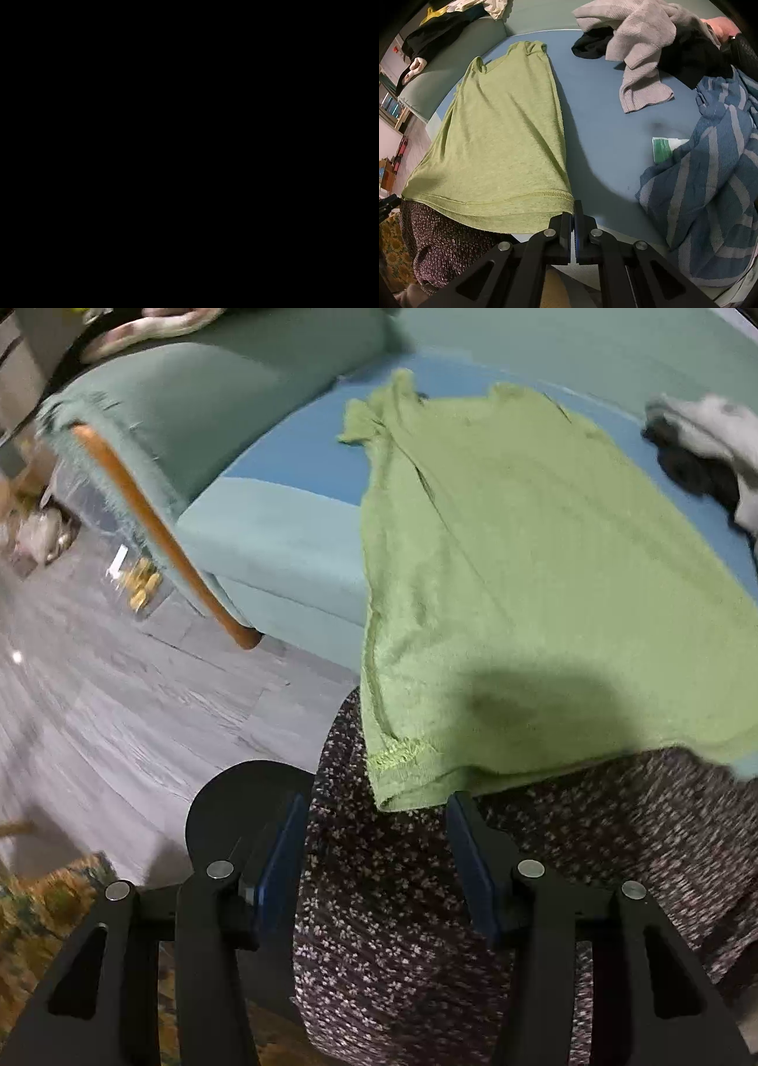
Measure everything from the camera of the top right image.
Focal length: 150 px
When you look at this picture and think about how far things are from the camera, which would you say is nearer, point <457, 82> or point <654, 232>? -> Point <654, 232>.
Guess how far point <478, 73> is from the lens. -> About 14 in.
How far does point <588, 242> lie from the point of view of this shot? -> About 3 in.
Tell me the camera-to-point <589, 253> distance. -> About 3 in.
